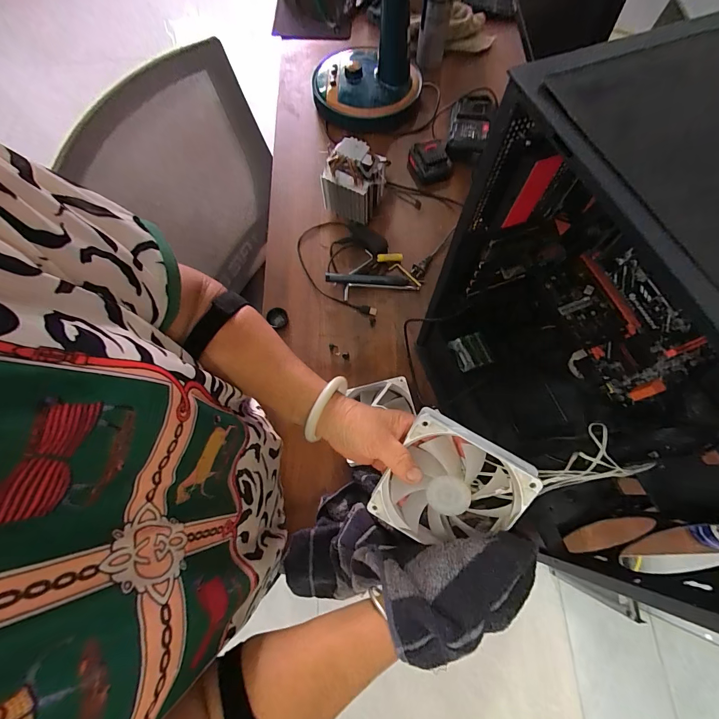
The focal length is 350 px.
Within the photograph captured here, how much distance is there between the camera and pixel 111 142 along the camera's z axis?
635 millimetres

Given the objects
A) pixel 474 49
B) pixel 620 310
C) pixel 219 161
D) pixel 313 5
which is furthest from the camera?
pixel 474 49

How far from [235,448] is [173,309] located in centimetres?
13.7

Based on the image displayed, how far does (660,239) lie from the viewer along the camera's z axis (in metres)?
0.174

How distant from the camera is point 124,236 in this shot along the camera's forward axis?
0.267 metres

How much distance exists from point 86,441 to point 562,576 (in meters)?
1.323

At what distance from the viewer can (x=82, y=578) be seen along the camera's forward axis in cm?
18.0

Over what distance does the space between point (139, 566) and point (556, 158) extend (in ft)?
1.298

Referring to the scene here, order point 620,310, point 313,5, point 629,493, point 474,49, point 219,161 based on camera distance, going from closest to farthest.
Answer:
point 620,310 → point 629,493 → point 313,5 → point 219,161 → point 474,49

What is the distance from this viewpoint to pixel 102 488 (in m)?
0.198

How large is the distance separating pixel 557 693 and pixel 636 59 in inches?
59.57

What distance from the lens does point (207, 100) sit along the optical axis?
2.315 ft

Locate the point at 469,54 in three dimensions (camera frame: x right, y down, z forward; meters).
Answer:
(0.284, -0.784, 0.913)

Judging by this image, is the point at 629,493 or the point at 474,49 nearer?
the point at 629,493

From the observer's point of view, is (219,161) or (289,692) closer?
(289,692)

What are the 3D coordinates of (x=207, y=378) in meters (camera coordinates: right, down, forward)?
(-0.129, 0.016, 0.301)

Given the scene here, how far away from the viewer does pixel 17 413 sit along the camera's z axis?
0.164 m

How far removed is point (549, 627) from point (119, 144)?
168.5 centimetres

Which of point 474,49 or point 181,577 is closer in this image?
point 181,577

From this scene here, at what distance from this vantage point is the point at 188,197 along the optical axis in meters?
0.768

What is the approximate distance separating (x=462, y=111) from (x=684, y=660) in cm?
122.1

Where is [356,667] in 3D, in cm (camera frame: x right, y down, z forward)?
(-0.3, 25.6, 29.5)

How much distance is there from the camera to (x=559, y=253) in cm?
42.4
